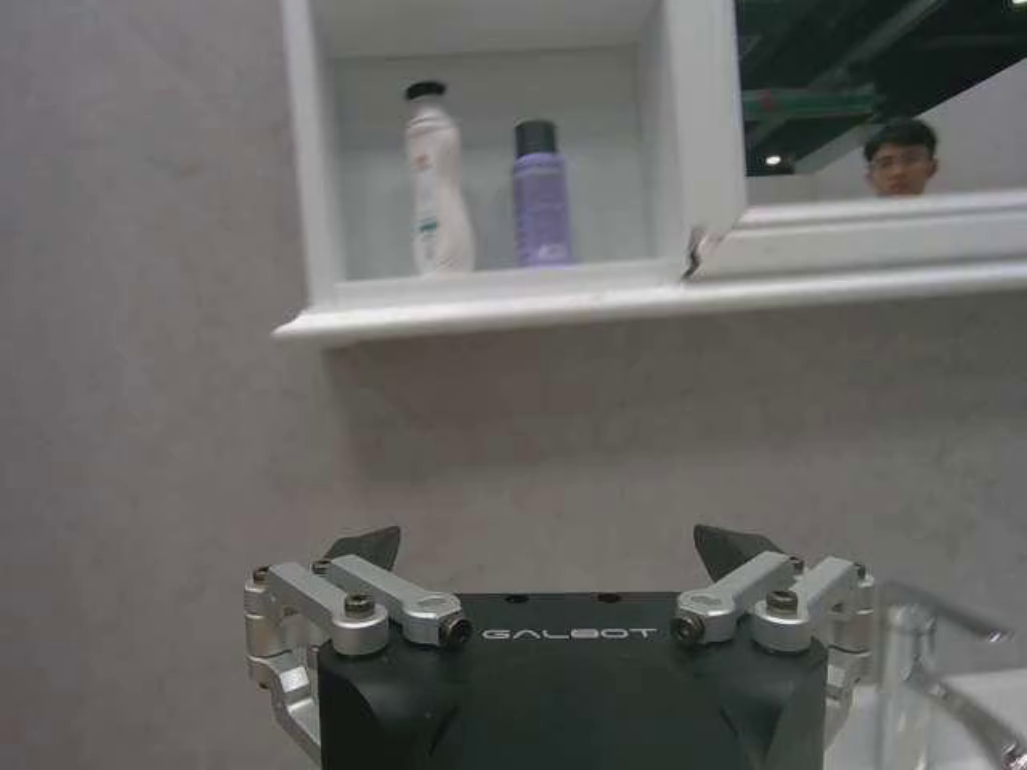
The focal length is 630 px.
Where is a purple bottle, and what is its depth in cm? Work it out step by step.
Location: (539, 169)
Opposite edges: (513, 195), (567, 190)
Apparent size = sqrt((567 - 513)**2 + (195 - 190)**2) = 54 px
Real size ~ 4.3 cm
Depth = focal length * real size / apparent size = 630 * 4.3 / 54 = 50.2 cm
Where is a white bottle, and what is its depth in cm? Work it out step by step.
Location: (443, 236)
Opposite edges: (432, 83), (446, 272)
Apparent size = sqrt((446 - 432)**2 + (272 - 83)**2) = 190 px
Real size ~ 14.2 cm
Depth = focal length * real size / apparent size = 630 * 14.2 / 190 = 47.1 cm
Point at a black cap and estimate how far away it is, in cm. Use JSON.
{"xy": [536, 135], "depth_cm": 49.8}
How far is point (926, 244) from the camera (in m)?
0.474
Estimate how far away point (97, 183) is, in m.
0.531
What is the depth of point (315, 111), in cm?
44.6
